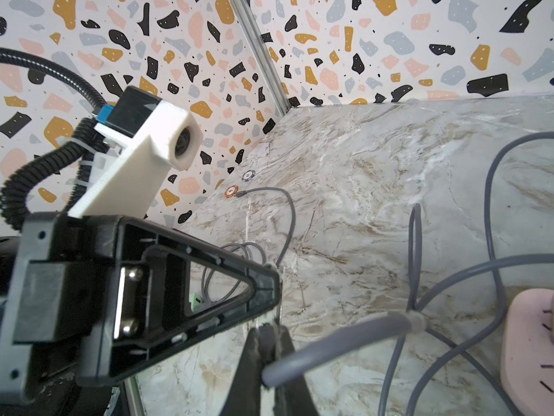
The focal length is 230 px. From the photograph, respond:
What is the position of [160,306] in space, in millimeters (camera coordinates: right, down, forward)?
(-57, 44, 111)

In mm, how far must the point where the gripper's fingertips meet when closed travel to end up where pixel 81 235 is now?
91

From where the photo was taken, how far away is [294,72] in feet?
2.292

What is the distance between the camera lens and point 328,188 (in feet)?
1.489

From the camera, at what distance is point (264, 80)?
0.753 m

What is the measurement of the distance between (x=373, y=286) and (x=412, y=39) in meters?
0.451

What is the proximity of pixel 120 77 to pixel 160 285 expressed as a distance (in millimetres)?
603

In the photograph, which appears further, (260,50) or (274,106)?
(274,106)

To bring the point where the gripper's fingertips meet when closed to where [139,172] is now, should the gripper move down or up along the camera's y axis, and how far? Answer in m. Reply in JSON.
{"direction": "up", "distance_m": 0.069}

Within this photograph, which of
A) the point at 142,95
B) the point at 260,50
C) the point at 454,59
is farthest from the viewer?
the point at 260,50

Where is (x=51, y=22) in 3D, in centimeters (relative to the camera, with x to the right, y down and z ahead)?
(-44.2, -33.9, 43.6)

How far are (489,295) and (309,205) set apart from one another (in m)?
0.268

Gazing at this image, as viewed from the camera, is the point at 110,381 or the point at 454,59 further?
the point at 454,59

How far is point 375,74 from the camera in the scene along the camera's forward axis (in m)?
0.551

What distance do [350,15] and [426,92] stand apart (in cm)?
22.3

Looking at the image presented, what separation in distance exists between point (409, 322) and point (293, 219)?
372 mm

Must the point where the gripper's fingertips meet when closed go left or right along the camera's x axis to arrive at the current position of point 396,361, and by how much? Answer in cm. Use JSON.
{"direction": "right", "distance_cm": 12.3}

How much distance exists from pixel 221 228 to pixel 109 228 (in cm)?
42.7

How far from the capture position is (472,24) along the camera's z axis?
39.6cm

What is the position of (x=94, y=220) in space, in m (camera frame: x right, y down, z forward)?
(-0.083, 0.005, 0.102)

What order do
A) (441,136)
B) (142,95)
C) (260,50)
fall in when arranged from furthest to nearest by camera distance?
(260,50) > (441,136) > (142,95)

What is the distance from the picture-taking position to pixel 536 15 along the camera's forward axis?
13.79 inches

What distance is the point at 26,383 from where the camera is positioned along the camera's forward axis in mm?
76

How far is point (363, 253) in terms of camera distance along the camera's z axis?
1.101ft

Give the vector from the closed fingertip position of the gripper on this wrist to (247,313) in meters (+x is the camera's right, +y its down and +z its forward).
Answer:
(-0.011, -0.004, 0.013)

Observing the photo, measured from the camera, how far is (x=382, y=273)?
1.010ft

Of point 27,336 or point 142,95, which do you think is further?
point 142,95
